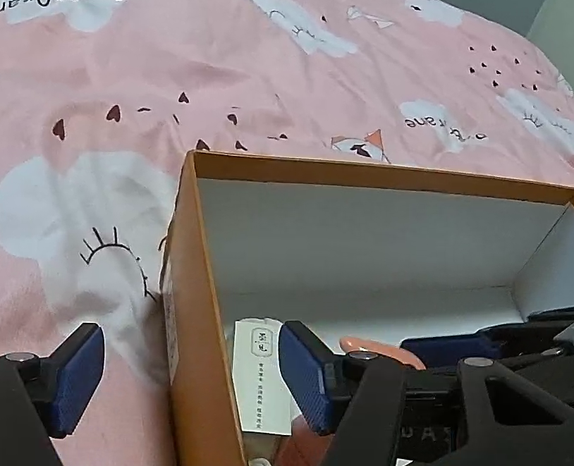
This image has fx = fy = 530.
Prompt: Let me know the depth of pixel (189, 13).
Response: 53.1 centimetres

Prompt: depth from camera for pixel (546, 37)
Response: 228.8 centimetres

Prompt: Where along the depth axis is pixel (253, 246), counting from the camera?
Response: 30.6 centimetres

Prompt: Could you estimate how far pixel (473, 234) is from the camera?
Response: 35.7 centimetres

